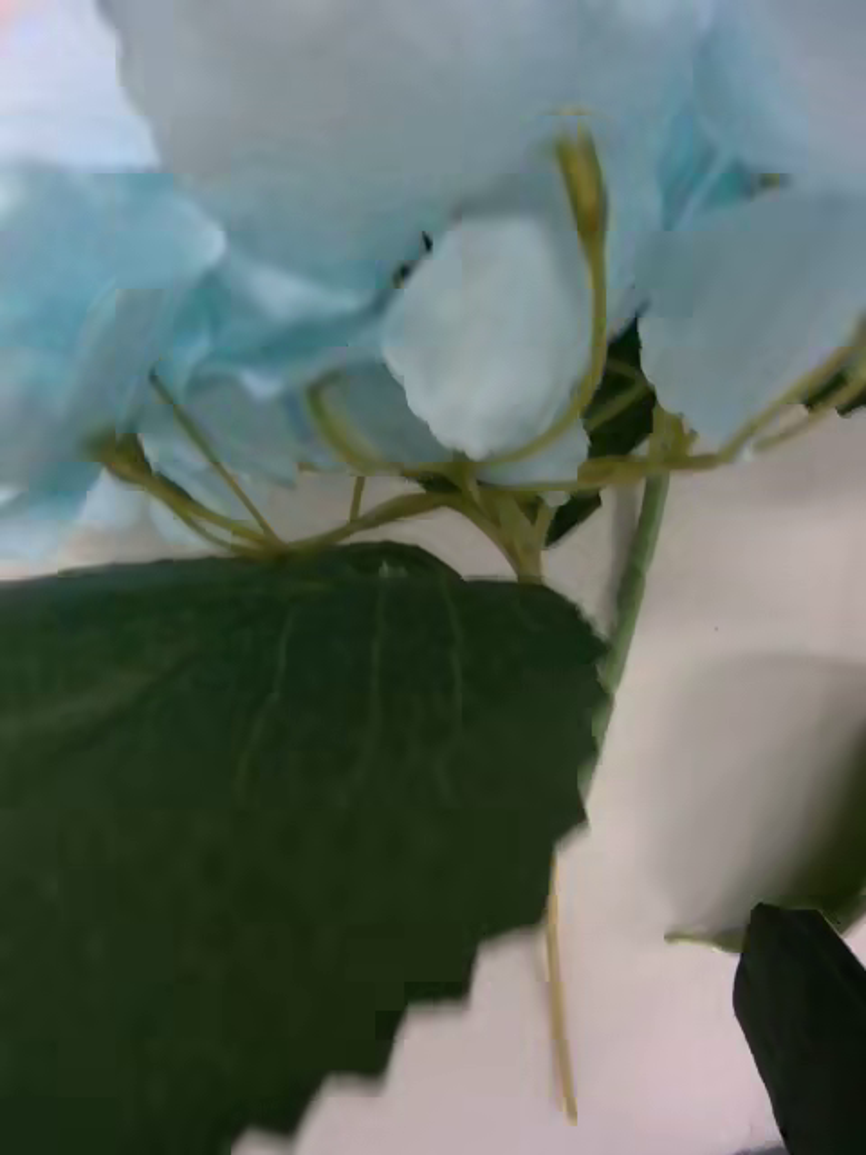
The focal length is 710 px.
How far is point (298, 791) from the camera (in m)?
0.061
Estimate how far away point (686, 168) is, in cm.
6.8
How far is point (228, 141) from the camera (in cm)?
6.1
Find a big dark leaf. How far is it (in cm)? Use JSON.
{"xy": [253, 794], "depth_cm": 6.1}
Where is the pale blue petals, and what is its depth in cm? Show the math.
Pixel: (453, 273)
Edges: (425, 421), (558, 248)
Apparent size = sqrt((558 - 425)^2 + (421 - 248)^2) = 218 px
Real size ≈ 2.1 cm
Distance from the camera = focal length * real size / apparent size = 710 * 2.1 / 218 = 6.8 cm
